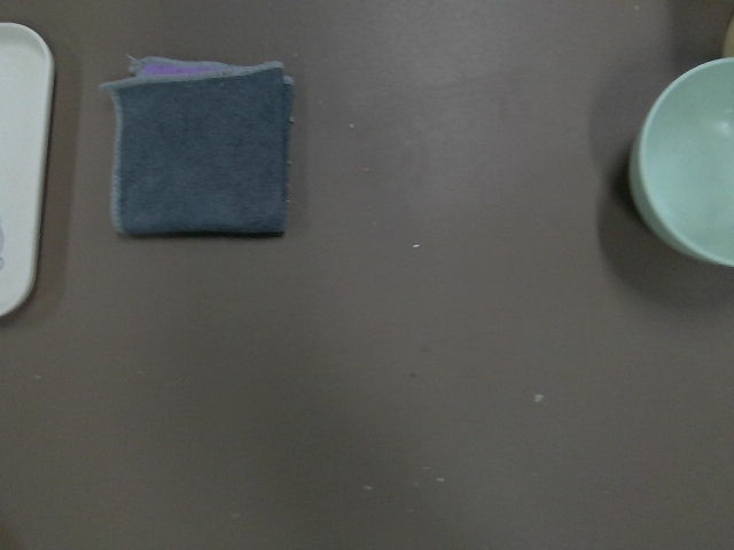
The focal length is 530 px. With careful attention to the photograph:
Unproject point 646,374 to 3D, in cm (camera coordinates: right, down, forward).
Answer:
(19.5, 7.1, 37.3)

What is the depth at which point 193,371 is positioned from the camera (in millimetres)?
382

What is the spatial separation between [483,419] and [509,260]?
115 millimetres

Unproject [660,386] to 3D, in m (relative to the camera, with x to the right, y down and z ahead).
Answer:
(0.205, 0.080, 0.372)

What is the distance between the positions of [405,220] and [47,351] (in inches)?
10.92

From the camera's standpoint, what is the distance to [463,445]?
1.220 feet

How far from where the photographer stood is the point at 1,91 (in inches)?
15.86

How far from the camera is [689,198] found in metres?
0.378

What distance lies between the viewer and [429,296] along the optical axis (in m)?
0.382

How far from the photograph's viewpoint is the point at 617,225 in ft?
1.254

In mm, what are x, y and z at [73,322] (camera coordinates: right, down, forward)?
(-215, 36, 387)

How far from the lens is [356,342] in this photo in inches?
14.97

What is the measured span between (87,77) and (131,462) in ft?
0.950

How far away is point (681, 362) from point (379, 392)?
21.4cm

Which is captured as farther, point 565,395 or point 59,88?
point 59,88

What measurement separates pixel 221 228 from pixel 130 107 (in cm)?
11.5

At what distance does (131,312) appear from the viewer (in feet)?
1.268

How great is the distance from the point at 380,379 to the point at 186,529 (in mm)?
172

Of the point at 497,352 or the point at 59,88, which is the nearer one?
the point at 497,352

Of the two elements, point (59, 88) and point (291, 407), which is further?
point (59, 88)

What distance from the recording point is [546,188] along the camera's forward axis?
0.386 meters
